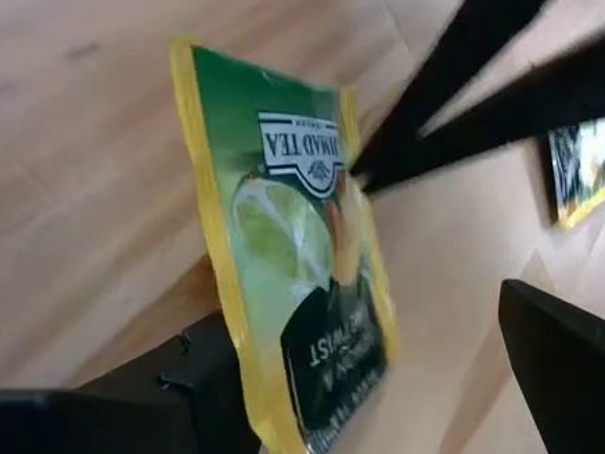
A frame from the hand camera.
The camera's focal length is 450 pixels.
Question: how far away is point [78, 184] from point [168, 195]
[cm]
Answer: 1.4

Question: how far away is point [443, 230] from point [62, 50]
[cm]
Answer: 10.0

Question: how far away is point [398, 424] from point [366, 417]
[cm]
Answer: 1.2

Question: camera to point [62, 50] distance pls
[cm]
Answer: 7.8

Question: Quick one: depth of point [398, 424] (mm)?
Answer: 120

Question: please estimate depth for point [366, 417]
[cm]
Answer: 11.4

